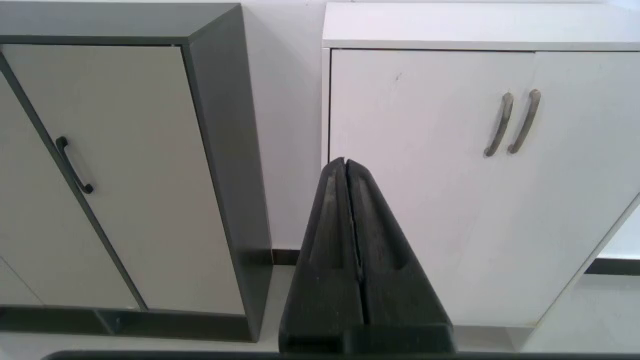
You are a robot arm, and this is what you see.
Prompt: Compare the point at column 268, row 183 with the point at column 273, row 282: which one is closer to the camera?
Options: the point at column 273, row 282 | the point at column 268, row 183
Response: the point at column 268, row 183

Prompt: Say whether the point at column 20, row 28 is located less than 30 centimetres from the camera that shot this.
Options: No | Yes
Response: No

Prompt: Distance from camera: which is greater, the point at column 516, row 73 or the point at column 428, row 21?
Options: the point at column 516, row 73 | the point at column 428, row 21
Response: the point at column 428, row 21

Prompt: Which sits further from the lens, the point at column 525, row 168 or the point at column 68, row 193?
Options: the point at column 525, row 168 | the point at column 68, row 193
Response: the point at column 68, row 193

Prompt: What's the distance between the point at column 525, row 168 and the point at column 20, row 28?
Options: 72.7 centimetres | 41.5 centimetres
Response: 72.7 centimetres

